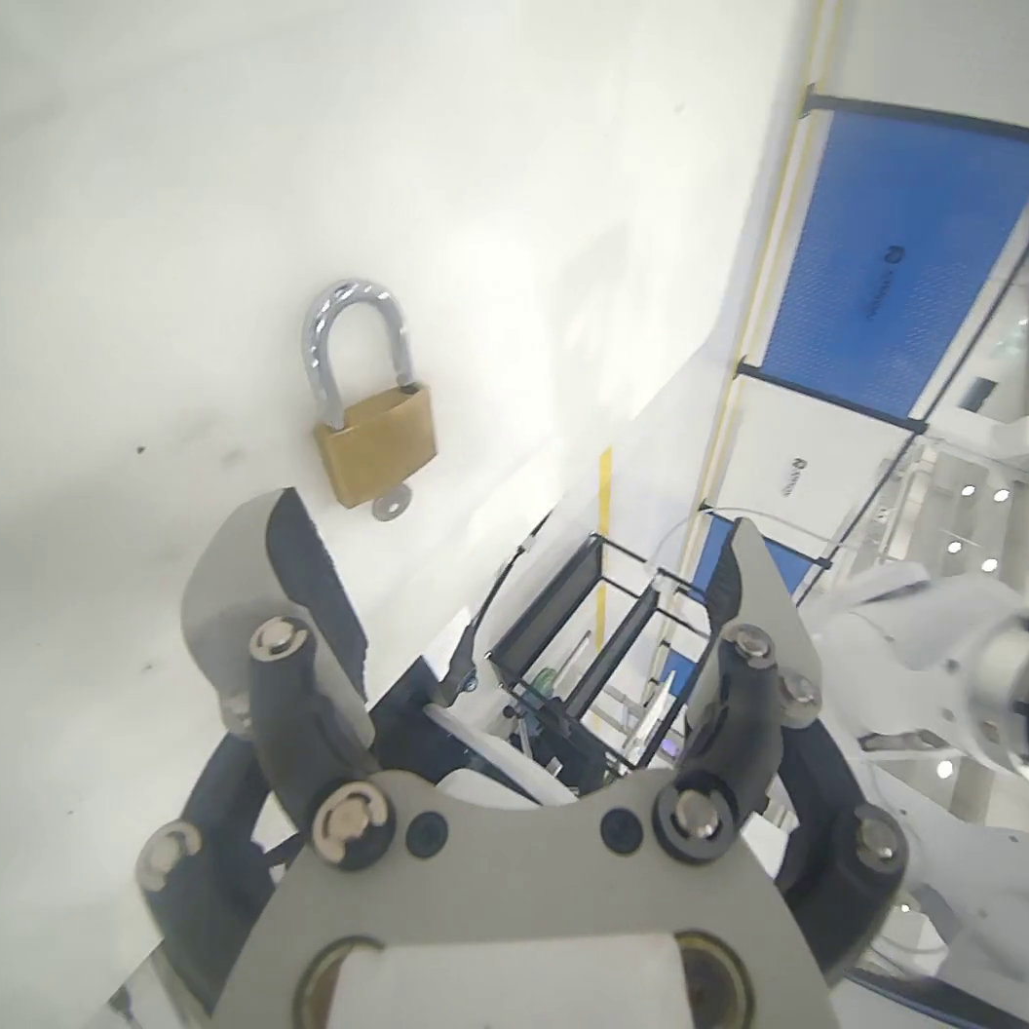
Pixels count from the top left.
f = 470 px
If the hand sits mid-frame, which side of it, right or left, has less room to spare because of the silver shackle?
left

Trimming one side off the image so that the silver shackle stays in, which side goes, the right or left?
right

